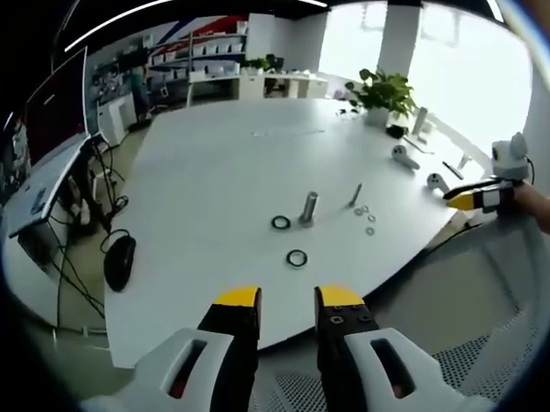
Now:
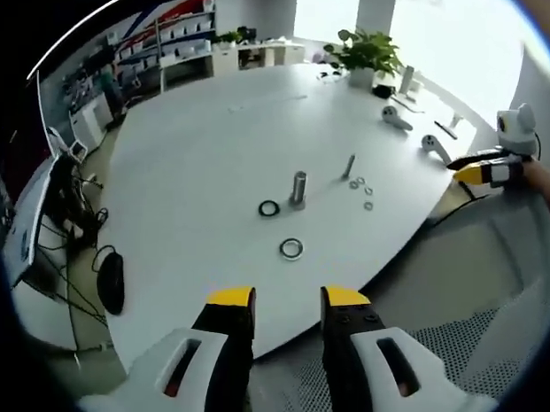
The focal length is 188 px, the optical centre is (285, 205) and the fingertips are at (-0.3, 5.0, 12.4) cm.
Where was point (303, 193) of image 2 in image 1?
[312, 212]
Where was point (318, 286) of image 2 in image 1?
[313, 287]
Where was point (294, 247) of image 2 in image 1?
[299, 258]
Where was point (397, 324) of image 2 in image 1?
[392, 326]
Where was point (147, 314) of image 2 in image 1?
[148, 299]
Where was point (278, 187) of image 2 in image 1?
[291, 206]
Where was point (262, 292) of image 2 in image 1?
[266, 294]
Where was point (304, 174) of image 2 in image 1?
[315, 194]
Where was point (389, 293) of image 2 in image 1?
[384, 310]
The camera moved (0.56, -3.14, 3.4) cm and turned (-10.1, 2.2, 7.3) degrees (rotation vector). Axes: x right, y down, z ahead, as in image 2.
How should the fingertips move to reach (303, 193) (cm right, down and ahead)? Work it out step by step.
In image 1: (312, 212)
Lens distortion: small
With the camera's turn undone = (312, 212) rotated by (10.1, -2.2, -7.3) degrees = (303, 176)
Parallax in y = 176 − 193 = -17 px
Pixels from centre = 176 − 205 = -29 px
Depth = (focal length × move down − pixels from centre × move ahead) ÷ parallax = (188 × (-3.14) − (-29) × 3.4) ÷ (-17) = (-590.32 − (-98.6)) ÷ (-17) = -491.72 ÷ (-17) = 28.9 cm
Right of the camera = (x − centre x) × depth ÷ focal length = (303 − 285) × 28.9 ÷ 188 = 2.8 cm
Down from the camera = (y − centre y) × depth ÷ focal length = (193 − 205) × 28.9 ÷ 188 = -1.8 cm
Offset = (right, down, depth) − fingertips = (2.8, -1.8, 28.9) − (-0.3, 5.0, 12.4) = (3.1, -6.8, 16.5) cm
Between the fingers? no
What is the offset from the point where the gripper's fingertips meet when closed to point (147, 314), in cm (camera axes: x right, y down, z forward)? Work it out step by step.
In image 1: (148, 299)
Lens distortion: too large to triangulate
Depth by eye ≈ 18.7 cm
Right of the camera ≈ -20.6 cm
Down from the camera ≈ 16.4 cm
Offset = (right, down, depth) − fingertips = (-20.6, 16.4, 18.7) − (-0.3, 5.0, 12.4) = (-20.3, 11.4, 6.3) cm
Between the fingers? no
